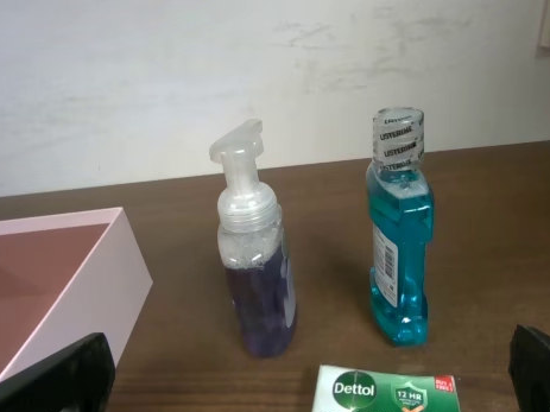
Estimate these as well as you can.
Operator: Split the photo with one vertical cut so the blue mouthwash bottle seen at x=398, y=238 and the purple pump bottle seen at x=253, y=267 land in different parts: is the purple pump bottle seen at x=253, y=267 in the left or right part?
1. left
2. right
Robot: 1
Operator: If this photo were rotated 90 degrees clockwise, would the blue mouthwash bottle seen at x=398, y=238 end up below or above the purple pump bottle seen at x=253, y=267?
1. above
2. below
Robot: 2
